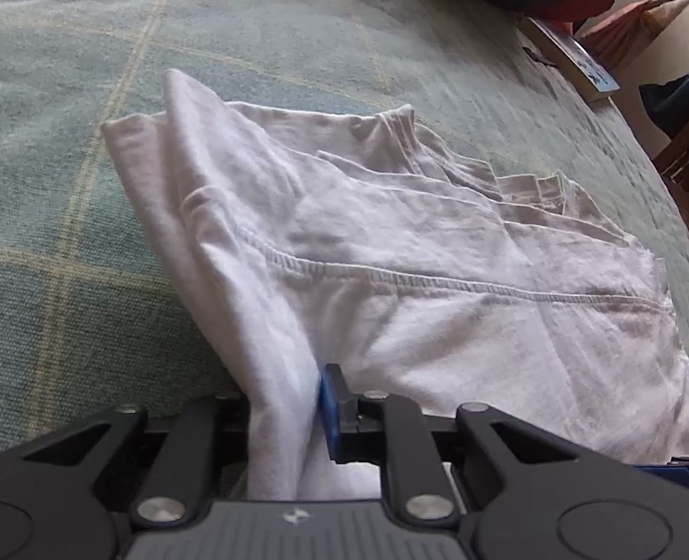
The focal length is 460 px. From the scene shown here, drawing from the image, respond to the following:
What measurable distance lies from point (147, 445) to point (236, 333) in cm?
3.9

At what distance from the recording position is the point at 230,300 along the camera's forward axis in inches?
4.51

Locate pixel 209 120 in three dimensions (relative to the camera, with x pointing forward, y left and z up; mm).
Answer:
(142, 44, 53)

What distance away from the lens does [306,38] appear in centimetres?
28.5

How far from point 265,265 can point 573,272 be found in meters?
0.23

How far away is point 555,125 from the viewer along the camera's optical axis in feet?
1.44

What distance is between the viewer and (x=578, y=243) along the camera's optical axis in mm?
307

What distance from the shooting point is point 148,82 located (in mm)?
195

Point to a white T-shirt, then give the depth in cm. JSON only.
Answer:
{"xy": [423, 259], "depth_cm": 20.9}

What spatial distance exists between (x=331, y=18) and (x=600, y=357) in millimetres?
315

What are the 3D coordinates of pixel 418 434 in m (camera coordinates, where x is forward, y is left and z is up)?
(0.088, -0.015, -0.031)

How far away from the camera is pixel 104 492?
0.209 ft

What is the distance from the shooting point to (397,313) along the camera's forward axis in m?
0.19

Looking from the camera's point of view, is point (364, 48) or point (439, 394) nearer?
point (439, 394)

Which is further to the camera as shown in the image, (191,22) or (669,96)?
(669,96)

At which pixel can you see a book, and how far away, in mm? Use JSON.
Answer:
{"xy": [576, 57], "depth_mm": 700}

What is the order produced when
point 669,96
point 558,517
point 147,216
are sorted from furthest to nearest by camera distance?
point 669,96
point 147,216
point 558,517

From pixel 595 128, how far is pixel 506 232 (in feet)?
1.49

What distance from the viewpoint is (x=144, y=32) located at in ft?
0.70
